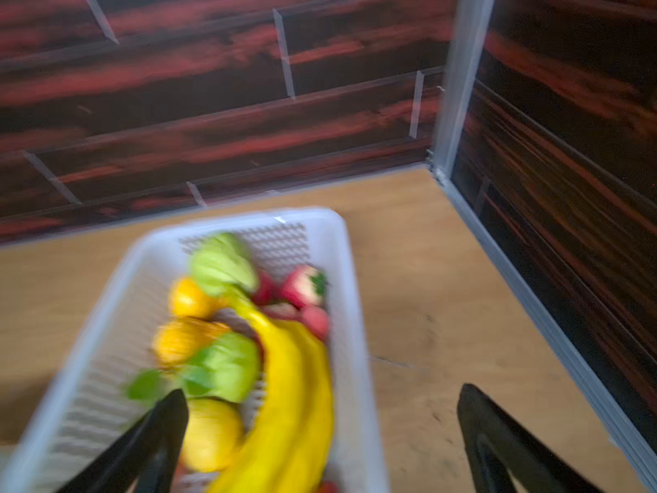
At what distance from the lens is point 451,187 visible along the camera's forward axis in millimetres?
562

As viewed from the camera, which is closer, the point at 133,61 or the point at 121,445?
the point at 121,445

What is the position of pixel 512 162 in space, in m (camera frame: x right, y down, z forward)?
(0.261, -0.113, 0.400)

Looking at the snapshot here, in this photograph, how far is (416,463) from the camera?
0.848 feet

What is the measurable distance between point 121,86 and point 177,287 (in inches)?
12.18

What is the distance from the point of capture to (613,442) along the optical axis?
25.7 centimetres

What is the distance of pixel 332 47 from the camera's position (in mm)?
417

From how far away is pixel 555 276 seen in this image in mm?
360

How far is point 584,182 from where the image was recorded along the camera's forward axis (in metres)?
0.30

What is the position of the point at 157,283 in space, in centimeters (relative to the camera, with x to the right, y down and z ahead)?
(-21.5, 4.3, 34.0)

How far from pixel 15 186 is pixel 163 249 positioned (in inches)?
15.75

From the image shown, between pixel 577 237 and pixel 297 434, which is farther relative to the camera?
pixel 577 237

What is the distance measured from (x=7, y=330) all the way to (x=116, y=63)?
15.92 inches

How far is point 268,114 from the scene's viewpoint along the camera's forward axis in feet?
1.53

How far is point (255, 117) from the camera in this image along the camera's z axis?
46.7 centimetres

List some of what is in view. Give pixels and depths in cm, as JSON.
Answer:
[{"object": "bananas", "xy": [293, 384], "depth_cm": 23.8}]

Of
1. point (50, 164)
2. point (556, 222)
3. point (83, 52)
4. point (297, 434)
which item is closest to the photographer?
point (297, 434)

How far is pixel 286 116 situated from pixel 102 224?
0.45 metres
